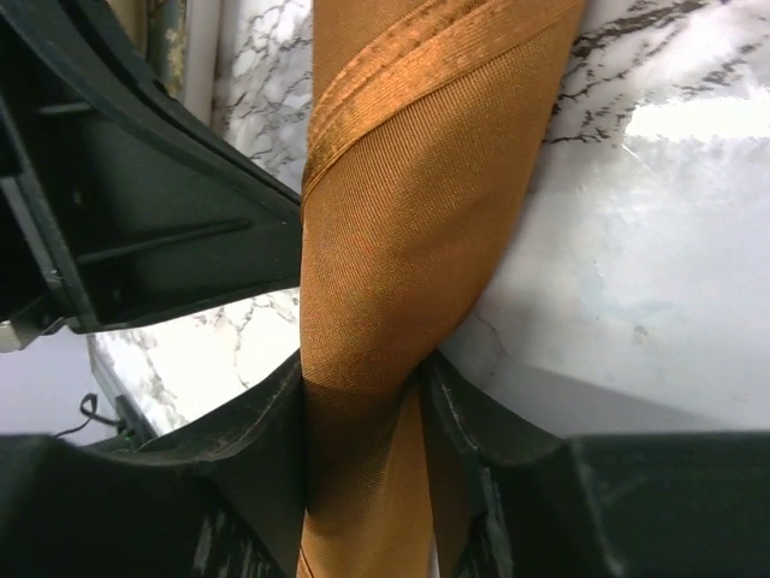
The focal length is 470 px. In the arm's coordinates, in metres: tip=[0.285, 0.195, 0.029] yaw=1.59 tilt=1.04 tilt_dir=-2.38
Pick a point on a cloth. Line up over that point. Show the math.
Cloth: pixel (434, 90)
Where the gripper would land: (408, 343)
Offset right in the image ≈ 0.044 m
Offset up in the image ≈ 0.068 m
Image right, in the arm's axes = (cos(yaw), sin(yaw)) = (cos(1.59), sin(1.59)) = (-0.019, 1.000)
Image up, in the arm's axes = (-sin(yaw), cos(yaw)) = (-1.000, -0.019)
Move = offset right * image right + offset up * image up = 0.044 * (-0.019, 1.000) + 0.068 * (-1.000, -0.019) = (-0.069, 0.043) m
Target = tip + move = (0.285, 0.195) + (-0.069, 0.043) = (0.216, 0.238) m
Length of the move = sqrt((-0.069)^2 + 0.043^2) = 0.081 m
Lined up before the move (within 0.02 m)? 0.081 >= 0.02, so no
